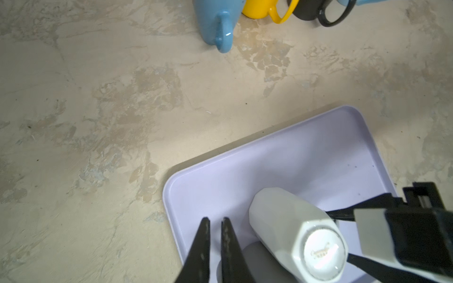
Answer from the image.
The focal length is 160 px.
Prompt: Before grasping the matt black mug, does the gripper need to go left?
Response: no

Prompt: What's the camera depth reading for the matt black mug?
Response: approximately 30.2 cm

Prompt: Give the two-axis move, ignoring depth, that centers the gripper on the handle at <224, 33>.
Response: right by 0.7 cm / up by 10.7 cm

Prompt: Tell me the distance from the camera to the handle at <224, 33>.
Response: approximately 20.6 cm

